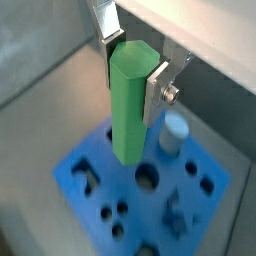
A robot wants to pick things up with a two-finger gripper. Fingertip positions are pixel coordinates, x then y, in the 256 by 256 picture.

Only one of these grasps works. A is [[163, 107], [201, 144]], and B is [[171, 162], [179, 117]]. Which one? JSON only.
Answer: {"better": "B", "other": "slips"}

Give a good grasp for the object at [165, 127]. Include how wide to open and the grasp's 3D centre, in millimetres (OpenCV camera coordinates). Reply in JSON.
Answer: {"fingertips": [[155, 115], [191, 157]], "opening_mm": 86, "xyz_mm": [88, 10, 287]}

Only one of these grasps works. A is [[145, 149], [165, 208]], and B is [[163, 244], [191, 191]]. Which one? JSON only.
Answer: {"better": "B", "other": "finger_hits_object"}

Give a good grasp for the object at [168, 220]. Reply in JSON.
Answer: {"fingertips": [[159, 235], [192, 193]]}

